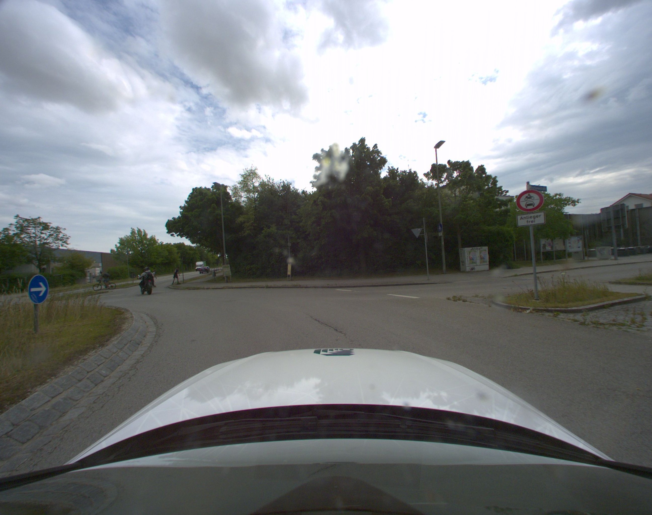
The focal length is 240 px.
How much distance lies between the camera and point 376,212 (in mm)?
16193

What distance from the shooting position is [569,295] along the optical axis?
6483mm

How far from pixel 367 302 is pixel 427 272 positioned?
9.98 metres

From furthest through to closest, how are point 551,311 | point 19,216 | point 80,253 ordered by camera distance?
1. point 80,253
2. point 19,216
3. point 551,311

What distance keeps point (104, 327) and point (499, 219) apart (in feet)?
64.7

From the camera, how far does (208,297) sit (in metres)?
11.7

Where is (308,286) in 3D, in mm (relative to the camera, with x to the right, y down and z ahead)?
(-1289, 1730, 13877)

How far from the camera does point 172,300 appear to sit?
37.6 ft

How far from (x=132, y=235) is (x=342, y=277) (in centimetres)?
6091

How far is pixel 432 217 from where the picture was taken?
17713 millimetres

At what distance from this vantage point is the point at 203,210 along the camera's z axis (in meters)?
21.8

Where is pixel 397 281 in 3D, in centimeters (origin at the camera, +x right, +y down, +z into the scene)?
(363, 135, 1329)

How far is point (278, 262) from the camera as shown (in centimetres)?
1983

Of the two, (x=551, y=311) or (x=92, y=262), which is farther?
(x=92, y=262)

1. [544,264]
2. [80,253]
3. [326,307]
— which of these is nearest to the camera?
[326,307]

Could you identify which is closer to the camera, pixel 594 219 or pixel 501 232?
pixel 501 232

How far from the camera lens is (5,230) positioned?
2775 cm

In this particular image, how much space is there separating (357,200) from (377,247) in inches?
173

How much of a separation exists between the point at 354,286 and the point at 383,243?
224 inches

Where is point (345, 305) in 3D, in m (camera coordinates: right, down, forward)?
(0.46, 1.51, 7.59)

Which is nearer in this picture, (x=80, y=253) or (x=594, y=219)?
(x=594, y=219)

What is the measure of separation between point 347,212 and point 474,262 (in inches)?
362

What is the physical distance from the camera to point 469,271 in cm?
1611
